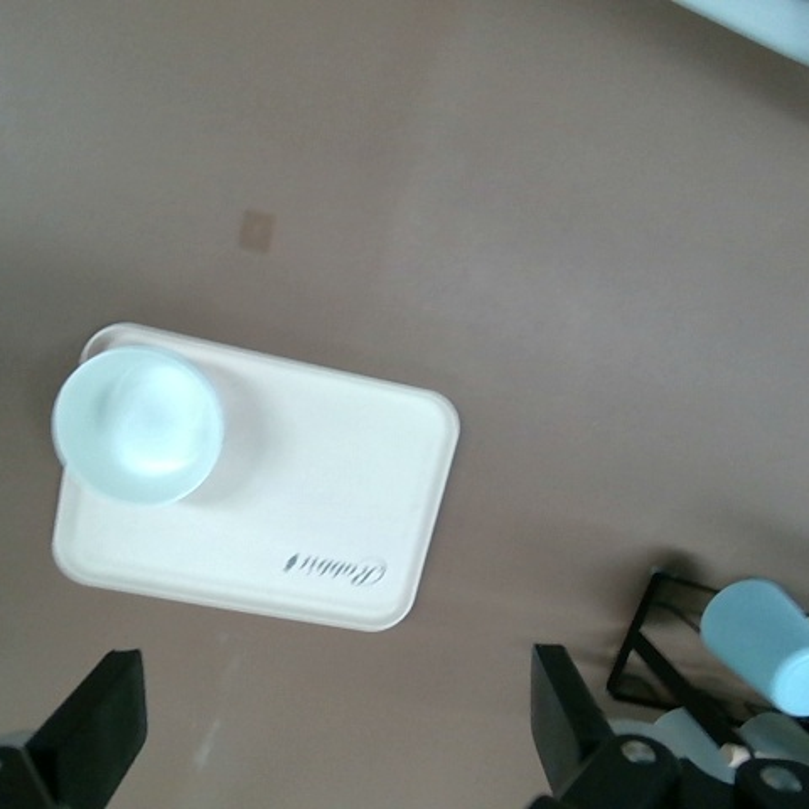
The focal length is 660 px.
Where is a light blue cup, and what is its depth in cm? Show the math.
Pixel: (754, 627)
Opposite edges: (745, 680), (806, 619)
Size in pixels = sqrt((806 - 745)**2 + (680 - 619)**2) = 86 px
True size ~ 6.5 cm
Distance = focal length * true size / size in pixels = 660 * 6.5 / 86 = 49.9 cm
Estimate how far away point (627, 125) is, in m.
0.52
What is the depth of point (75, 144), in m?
0.48
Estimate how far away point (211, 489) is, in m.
0.55
